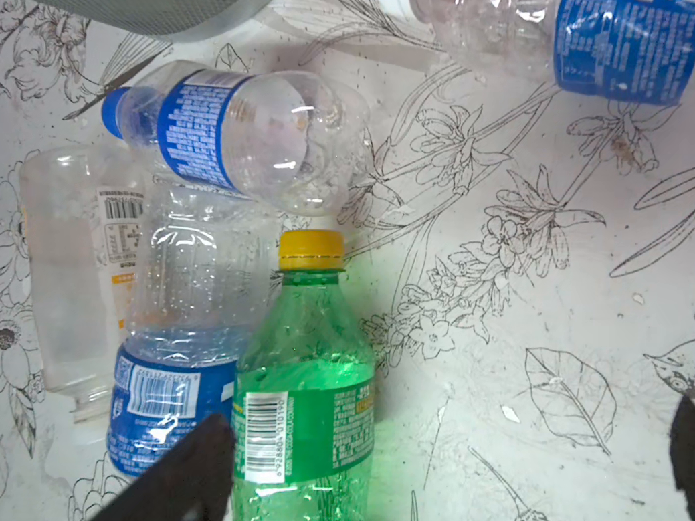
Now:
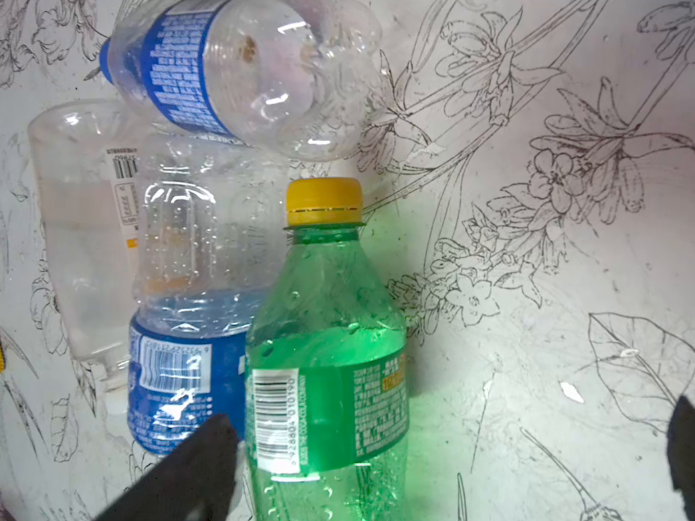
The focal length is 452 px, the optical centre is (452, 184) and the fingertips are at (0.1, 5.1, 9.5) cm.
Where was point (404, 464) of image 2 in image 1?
[366, 484]
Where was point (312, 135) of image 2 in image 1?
[307, 194]
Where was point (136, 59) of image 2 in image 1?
[153, 119]
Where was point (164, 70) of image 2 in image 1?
[180, 131]
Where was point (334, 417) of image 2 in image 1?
[316, 433]
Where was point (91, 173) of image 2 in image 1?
[83, 213]
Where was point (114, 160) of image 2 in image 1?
[105, 202]
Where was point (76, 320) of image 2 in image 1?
[52, 352]
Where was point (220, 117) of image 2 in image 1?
[229, 174]
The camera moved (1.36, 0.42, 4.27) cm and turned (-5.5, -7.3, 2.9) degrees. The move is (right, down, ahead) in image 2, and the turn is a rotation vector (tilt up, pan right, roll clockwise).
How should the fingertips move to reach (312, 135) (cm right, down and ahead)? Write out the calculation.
Match in image 1: (307, 194)
Lens distortion: small
With the camera's turn undone = (307, 194) rotated by (5.5, 7.3, -2.9) degrees = (368, 157)
Shift in x = 368 - 312 = 56 px
Pixels from centre = 368 - 452 = -84 px
Depth = (focal length * move right - pixels from centre * move ahead) / shift = (452 * 1.36 - (-84) * 4.27) / 56 = (614.72 - (-358.68)) / 56 = 973.4 / 56 = 17.4 cm
Right of the camera: about -5.4 cm
Down from the camera: about -1.7 cm
From the fingertips = (right, down, depth) - fingertips = (-5.4, -1.7, 17.4) - (0.1, 5.1, 9.5) = (-5.5, -6.8, 7.9) cm
Between the fingers? no
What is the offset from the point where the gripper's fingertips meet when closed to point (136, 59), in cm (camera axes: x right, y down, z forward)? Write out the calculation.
Match in image 1: (153, 119)
Lens distortion: small
With the camera's turn undone = (153, 119) rotated by (5.5, 7.3, -2.9) degrees = (222, 93)
Shift in x = 222 - 136 = 86 px
Pixels from centre = 222 - 452 = -230 px
Depth = (focal length * move right - pixels from centre * move ahead) / shift = (452 * 1.36 - (-230) * 4.27) / 86 = (614.72 - (-982.1)) / 86 = 1596.82 / 86 = 18.6 cm
Right of the camera: about -13.0 cm
Down from the camera: about -4.8 cm
From the fingertips = (right, down, depth) - fingertips = (-13.0, -4.8, 18.6) - (0.1, 5.1, 9.5) = (-13.1, -9.9, 9.1) cm
Between the fingers? no
